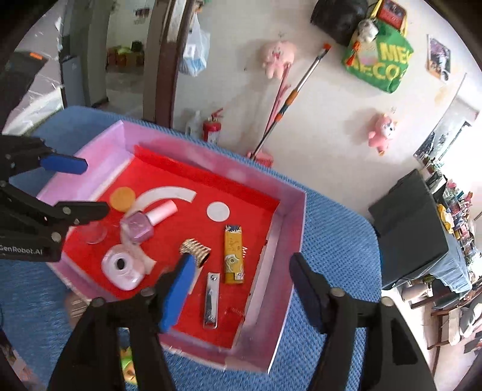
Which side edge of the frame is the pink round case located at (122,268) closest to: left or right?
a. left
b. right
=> a
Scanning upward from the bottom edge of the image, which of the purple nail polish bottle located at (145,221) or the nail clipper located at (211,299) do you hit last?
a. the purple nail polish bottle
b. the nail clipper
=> a
